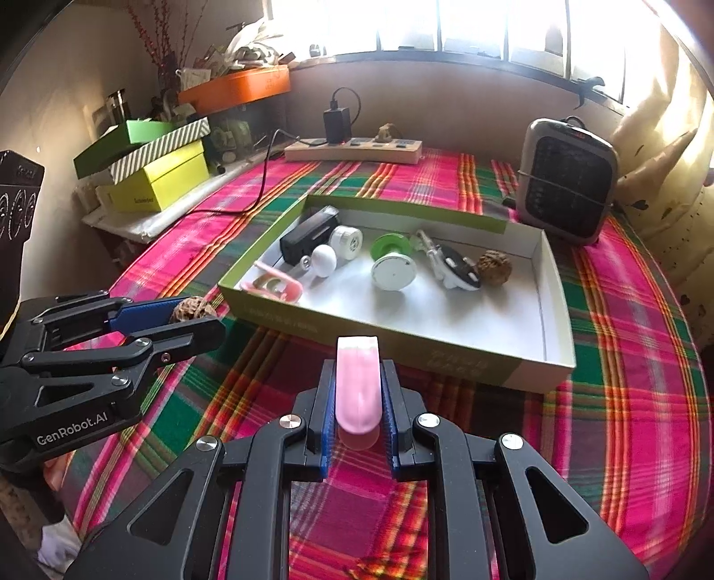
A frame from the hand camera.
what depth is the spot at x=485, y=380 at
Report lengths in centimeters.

The spot at x=485, y=380 sits about 14.9 centimeters away.

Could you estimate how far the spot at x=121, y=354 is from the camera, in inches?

About 3.1 inches from the camera.

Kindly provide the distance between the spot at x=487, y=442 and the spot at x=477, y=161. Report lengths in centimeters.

It comes to 51.3 centimeters.

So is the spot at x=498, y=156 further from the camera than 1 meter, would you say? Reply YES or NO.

NO

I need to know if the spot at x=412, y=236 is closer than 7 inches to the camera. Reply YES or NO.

NO

